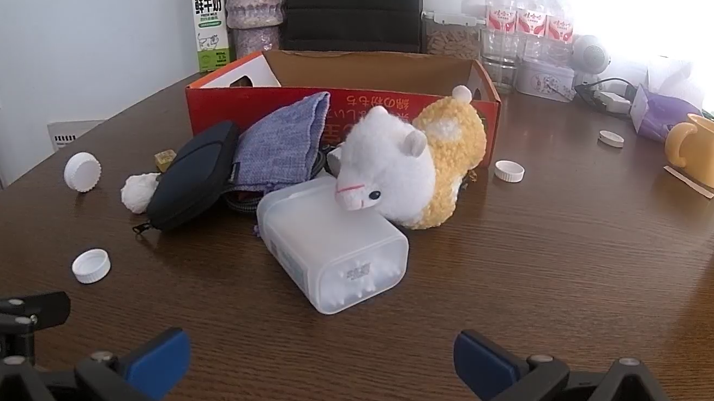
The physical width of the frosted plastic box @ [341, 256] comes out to 9.1 cm.
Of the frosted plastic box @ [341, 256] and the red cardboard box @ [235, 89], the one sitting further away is the red cardboard box.
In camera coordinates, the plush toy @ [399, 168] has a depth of 23.4 cm.
